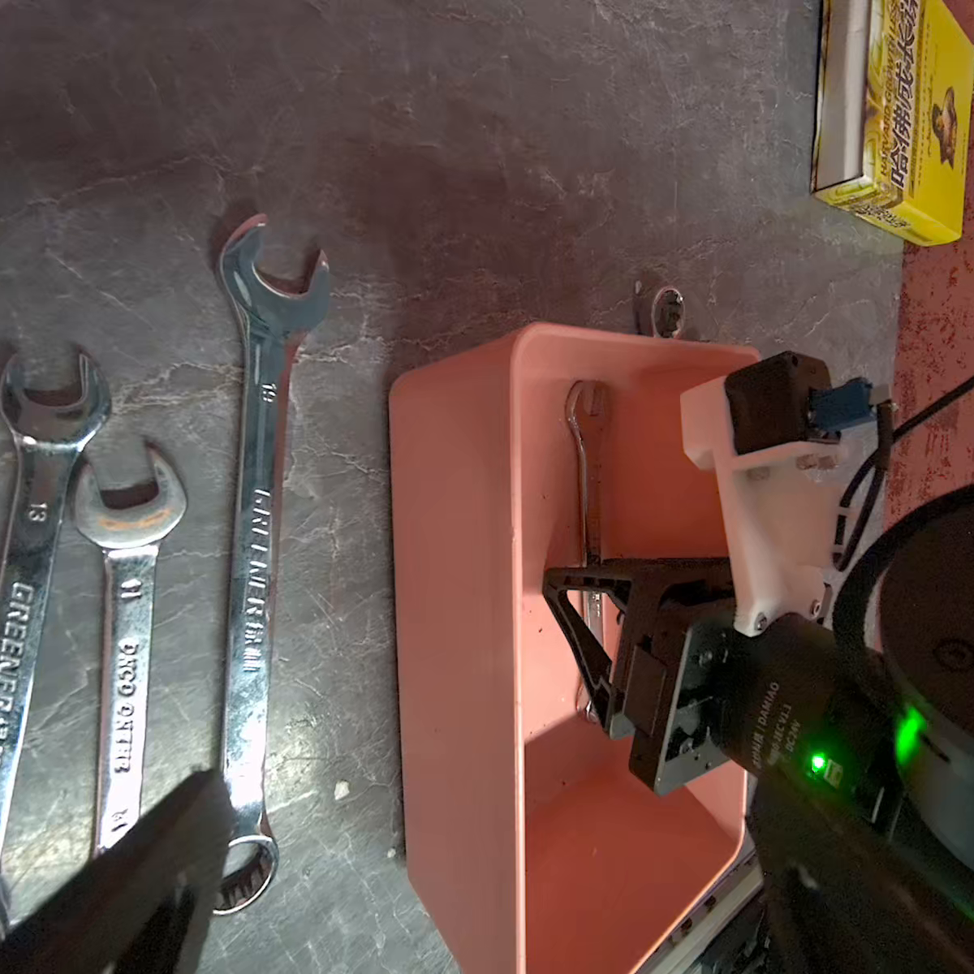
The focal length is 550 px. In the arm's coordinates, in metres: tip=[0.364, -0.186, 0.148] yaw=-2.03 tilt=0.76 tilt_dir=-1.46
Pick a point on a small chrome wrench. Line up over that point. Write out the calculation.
Small chrome wrench: at (127, 532)
Spot straight below the gripper: (263, 605)
Gap right in the picture ~ -0.039 m
Gap up in the picture ~ 0.030 m
Picture right, in the arm's axes = (cos(yaw), sin(yaw)) = (cos(-2.03), sin(-2.03)) = (-0.443, -0.896)
Picture up, in the arm's axes = (-sin(yaw), cos(yaw)) = (0.896, -0.443)
Move = gap right * picture right + gap up * picture up = -0.039 * (-0.443, -0.896) + 0.030 * (0.896, -0.443) = (0.044, 0.022) m
Target = tip + move = (0.364, -0.186) + (0.044, 0.022) = (0.408, -0.164) m
Length of the move = sqrt(0.044**2 + 0.022**2) = 0.049 m
Lined up already (within 0.02 m)? 0.049 >= 0.02, so no
